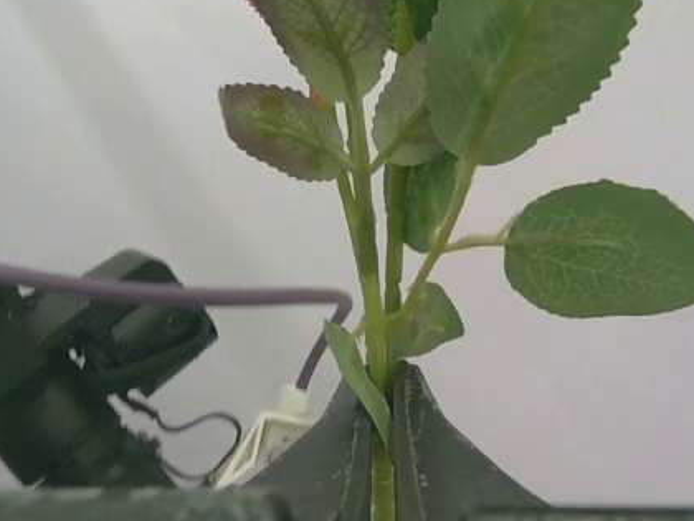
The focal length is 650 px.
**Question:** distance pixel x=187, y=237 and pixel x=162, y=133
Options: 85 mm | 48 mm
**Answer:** 85 mm

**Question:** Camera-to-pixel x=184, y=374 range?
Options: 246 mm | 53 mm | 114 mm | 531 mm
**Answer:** 531 mm

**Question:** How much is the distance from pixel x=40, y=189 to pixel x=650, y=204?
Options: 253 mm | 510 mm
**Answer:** 510 mm

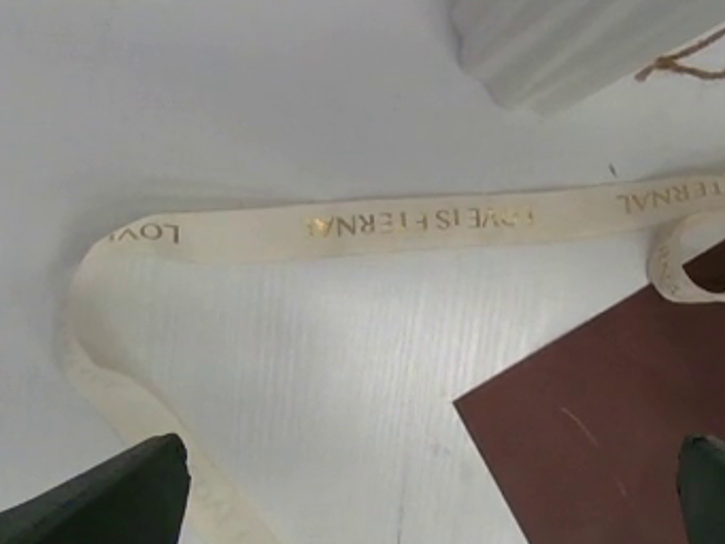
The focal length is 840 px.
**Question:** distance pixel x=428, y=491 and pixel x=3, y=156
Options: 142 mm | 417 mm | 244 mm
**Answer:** 244 mm

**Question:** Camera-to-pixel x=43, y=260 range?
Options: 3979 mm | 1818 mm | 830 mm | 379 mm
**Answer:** 379 mm

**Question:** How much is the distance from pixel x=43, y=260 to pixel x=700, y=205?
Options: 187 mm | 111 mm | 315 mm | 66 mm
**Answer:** 315 mm

